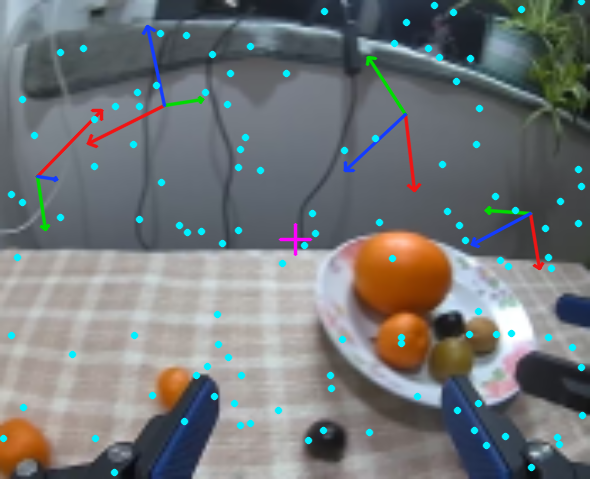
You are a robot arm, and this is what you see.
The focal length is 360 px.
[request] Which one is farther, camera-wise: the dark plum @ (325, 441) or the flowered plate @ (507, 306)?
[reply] The flowered plate
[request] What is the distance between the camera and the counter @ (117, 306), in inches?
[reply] 9.7 inches
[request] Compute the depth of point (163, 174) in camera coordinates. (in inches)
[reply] 17.8 inches
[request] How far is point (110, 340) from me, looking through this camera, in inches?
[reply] 8.7 inches
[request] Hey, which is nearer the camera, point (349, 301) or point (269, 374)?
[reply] Point (269, 374)
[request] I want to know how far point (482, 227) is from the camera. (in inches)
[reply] 22.6 inches
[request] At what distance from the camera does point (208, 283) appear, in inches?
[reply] 11.1 inches
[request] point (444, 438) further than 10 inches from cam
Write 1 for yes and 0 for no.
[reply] 0
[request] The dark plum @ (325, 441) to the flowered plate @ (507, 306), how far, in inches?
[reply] 7.8 inches
